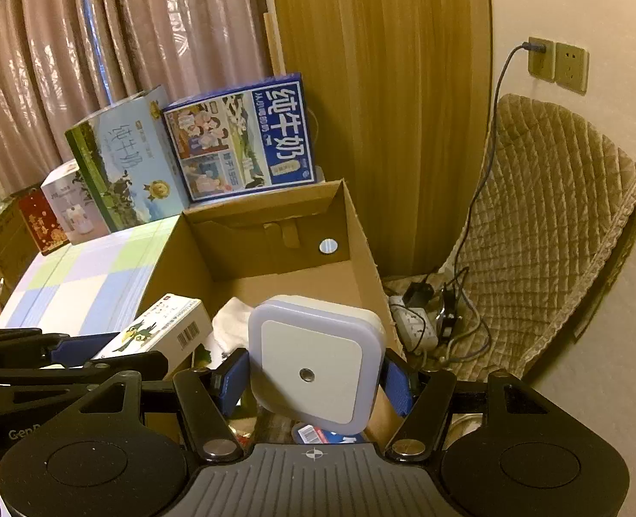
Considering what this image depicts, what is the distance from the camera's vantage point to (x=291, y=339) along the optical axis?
0.128 metres

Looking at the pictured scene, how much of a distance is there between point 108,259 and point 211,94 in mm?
392

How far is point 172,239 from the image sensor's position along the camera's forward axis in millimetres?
352

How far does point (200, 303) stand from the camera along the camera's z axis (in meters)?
0.205

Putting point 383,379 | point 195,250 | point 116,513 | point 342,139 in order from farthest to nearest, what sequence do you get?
point 342,139 → point 195,250 → point 383,379 → point 116,513

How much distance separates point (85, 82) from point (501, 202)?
1.764 metres

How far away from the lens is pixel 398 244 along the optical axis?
92.7 cm

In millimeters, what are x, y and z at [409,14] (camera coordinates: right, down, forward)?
(200, -534, 533)

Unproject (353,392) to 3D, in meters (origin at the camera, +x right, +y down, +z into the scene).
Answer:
(0.014, 0.054, 0.122)

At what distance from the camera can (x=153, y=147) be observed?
0.543 metres

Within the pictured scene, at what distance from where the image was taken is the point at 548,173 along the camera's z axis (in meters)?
0.477

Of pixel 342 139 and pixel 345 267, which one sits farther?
pixel 342 139

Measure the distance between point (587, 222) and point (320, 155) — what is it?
0.577 meters

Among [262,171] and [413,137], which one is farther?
[413,137]

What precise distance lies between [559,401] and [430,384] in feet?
2.561

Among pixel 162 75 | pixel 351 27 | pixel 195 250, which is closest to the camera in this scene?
pixel 195 250

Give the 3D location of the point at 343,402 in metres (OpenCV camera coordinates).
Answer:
(0.011, 0.059, 0.125)

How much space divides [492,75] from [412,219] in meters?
0.469

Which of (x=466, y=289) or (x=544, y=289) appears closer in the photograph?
(x=544, y=289)

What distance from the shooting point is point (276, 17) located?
0.518 m

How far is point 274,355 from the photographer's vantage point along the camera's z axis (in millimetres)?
132

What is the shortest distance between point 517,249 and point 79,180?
95.1 centimetres

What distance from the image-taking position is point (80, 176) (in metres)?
0.538
